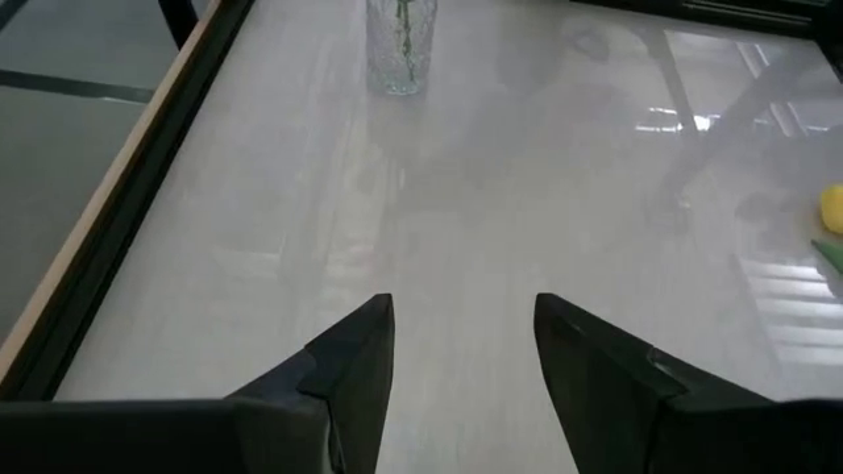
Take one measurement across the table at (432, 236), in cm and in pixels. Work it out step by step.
True size: about 60.1 cm
Edges: (137, 236), (809, 236)
Apparent size = 809 - 137 = 672 px
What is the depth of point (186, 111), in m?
0.376
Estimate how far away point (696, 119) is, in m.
0.482
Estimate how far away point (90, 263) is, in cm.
29.7
